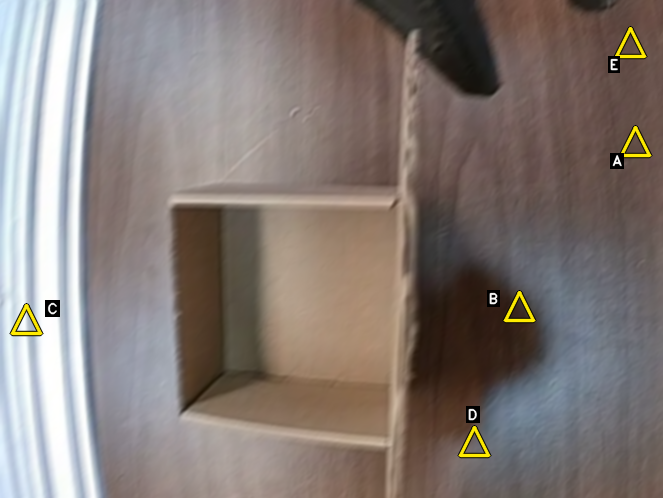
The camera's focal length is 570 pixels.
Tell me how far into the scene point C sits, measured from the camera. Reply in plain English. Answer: Close to 34.8 centimeters.
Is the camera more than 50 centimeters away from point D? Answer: no
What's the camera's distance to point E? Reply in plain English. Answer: Roughly 28.6 centimeters from the viewpoint.
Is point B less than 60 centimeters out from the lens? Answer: yes
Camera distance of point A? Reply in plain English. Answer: About 28.3 centimeters from the camera.
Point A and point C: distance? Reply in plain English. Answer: I'd say 39.7 centimeters.
